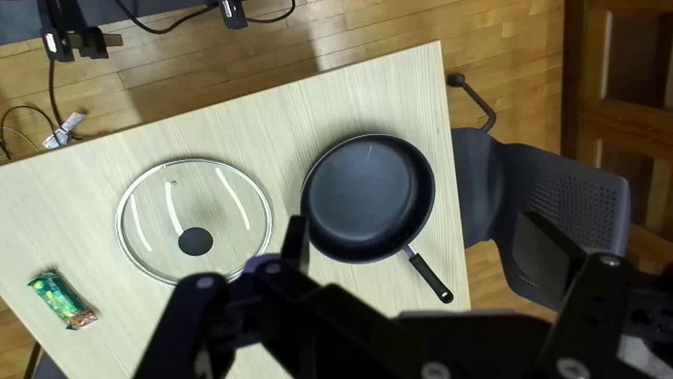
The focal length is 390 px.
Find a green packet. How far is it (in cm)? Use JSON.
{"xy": [48, 285], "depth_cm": 69.2}
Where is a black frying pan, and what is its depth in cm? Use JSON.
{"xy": [368, 192], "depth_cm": 81.1}
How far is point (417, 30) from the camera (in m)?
1.499
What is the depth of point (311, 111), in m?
0.716
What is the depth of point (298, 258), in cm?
12.8
